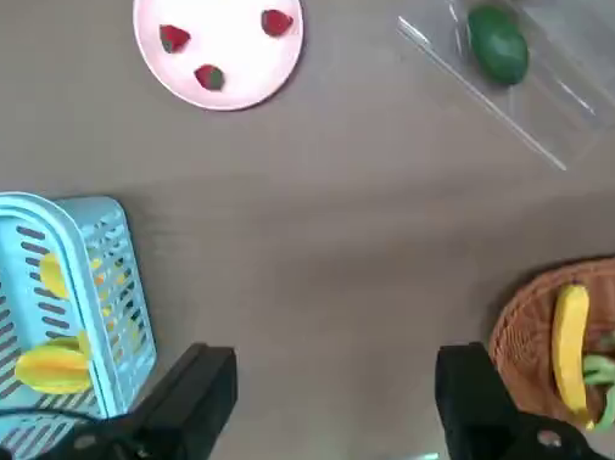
Horizontal direction for moving the blue plastic basket at [10, 284] to the green avocado at [497, 44]? (left/right)
(a) right
(b) left
a
Would the green avocado at [497, 44] turn out narrow enough for fingers spreading to 3.2 cm?
(a) No
(b) Yes
a
If you start at the green avocado at [497, 44] and move toward the blue plastic basket at [10, 284] in the picture, do you go down or up?
(a) down
(b) up
a
